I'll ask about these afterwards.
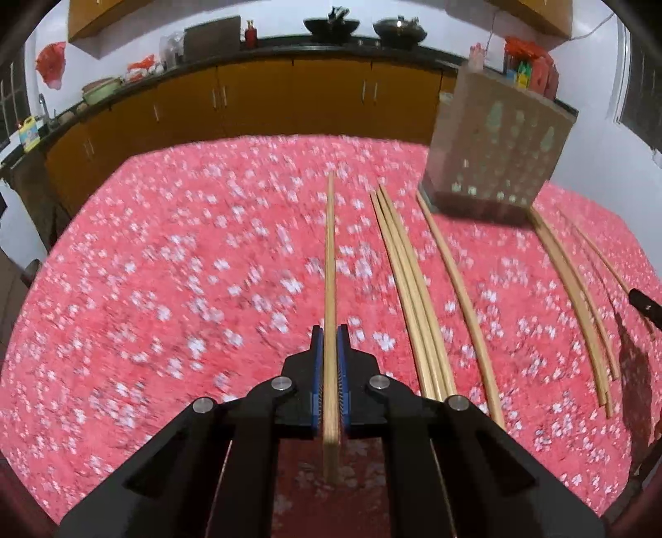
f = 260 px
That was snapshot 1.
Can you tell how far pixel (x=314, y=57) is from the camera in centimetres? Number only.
89.2
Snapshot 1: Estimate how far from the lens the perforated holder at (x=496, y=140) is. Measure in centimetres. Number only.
16.1
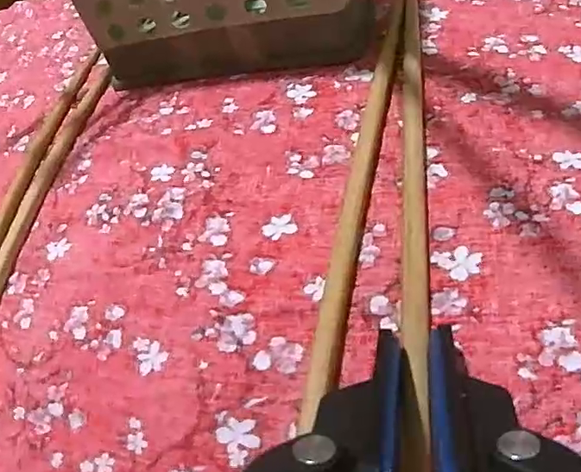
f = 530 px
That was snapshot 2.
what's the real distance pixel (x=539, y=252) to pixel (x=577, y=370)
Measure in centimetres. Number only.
3.6
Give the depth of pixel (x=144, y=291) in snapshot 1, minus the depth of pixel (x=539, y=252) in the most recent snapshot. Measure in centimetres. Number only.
2.1
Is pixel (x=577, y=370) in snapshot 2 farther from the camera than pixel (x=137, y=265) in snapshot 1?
no
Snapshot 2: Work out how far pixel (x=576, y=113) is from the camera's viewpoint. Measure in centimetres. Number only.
16.0
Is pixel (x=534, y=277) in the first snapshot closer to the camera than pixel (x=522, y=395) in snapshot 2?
no
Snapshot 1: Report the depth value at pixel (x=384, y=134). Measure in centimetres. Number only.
123.1
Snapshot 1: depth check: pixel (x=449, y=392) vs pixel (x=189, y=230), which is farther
pixel (x=189, y=230)
